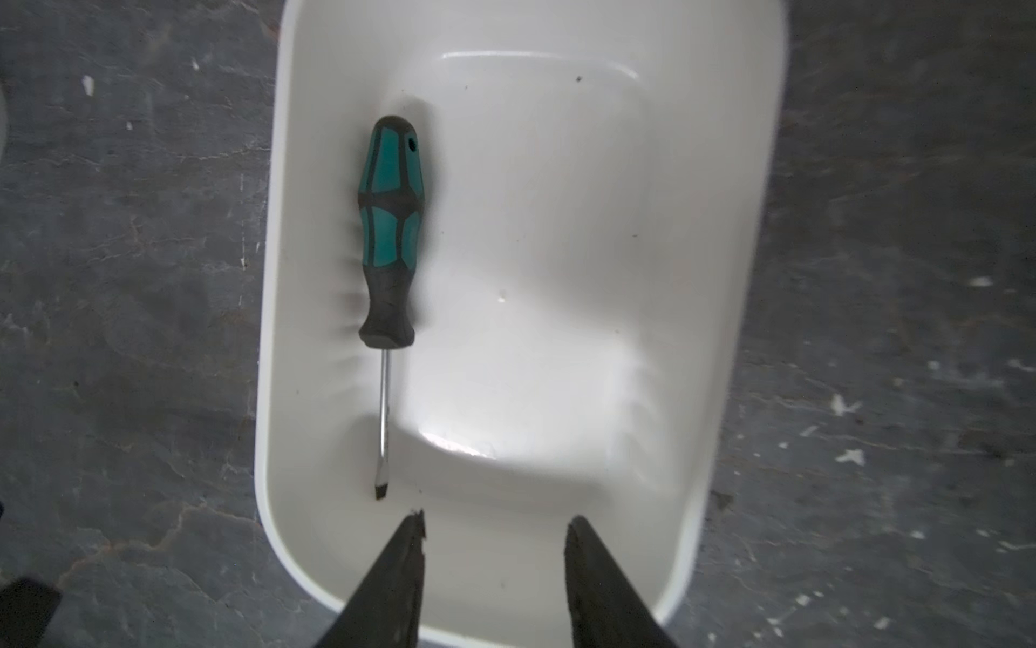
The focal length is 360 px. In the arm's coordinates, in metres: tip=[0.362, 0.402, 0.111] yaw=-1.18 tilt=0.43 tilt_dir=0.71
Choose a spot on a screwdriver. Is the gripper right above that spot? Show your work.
Screwdriver: at (390, 196)
Going straight down, the gripper lands at: (521, 412)
Offset right in the image ~ -0.056 m
Offset up in the image ~ 0.099 m
Image right, in the arm's axes = (cos(yaw), sin(yaw)) = (cos(-1.18), sin(-1.18)) = (0.381, -0.925)
Image up, in the arm's axes = (-sin(yaw), cos(yaw)) = (0.925, 0.381)
Move = offset right * image right + offset up * image up = -0.056 * (0.381, -0.925) + 0.099 * (0.925, 0.381) = (0.070, 0.090) m
New position = tip + move = (0.362, 0.402) + (0.070, 0.090) = (0.432, 0.492) m
Length of the move = sqrt(0.070**2 + 0.090**2) = 0.114 m
Lined up (within 0.02 m)? 0.114 >= 0.02, so no
